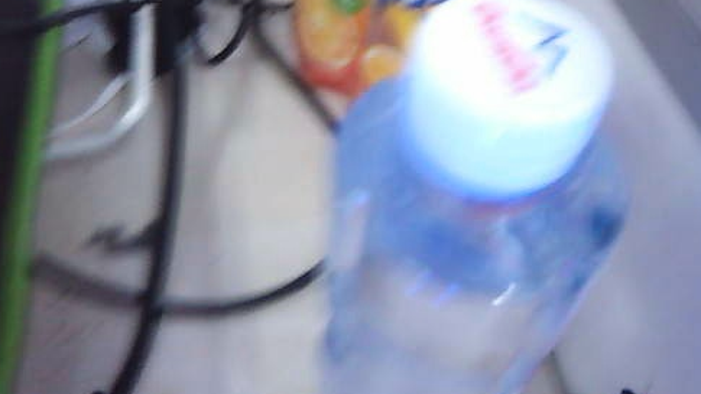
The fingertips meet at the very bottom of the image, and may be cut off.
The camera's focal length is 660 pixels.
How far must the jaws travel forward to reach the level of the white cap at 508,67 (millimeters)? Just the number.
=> 32
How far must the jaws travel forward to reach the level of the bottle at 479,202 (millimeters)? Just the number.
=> 26
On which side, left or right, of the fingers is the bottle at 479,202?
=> right
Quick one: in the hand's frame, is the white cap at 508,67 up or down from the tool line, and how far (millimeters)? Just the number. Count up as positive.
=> 37
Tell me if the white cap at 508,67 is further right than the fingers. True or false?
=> true
